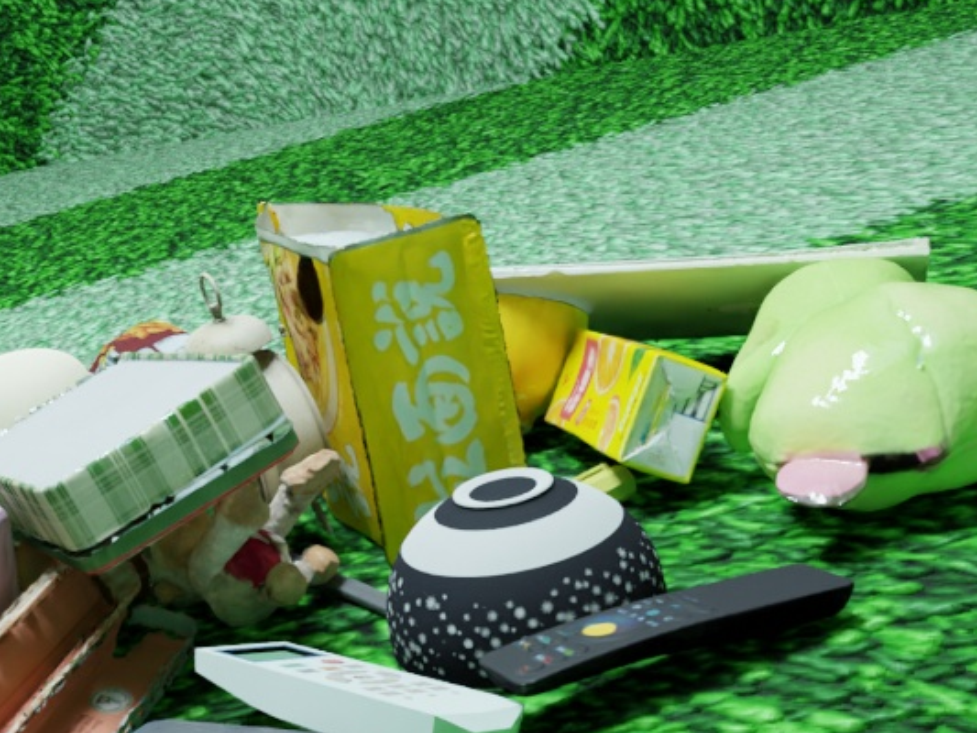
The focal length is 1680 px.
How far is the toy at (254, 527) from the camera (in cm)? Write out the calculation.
Edges: (147, 570), (340, 466)
Real size ~ 10.5 cm
Size in the image = sqrt((340 - 147)**2 + (570 - 466)**2) = 219 px
Distance = focal length * real size / size in the image = 1680 * 10.5 / 219 = 80.5 cm
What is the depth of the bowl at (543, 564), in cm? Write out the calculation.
Edges: (395, 655), (640, 525)
Real size ~ 11.8 cm
Size in the image = sqrt((640 - 395)**2 + (655 - 525)**2) = 277 px
Distance = focal length * real size / size in the image = 1680 * 11.8 / 277 = 71.6 cm
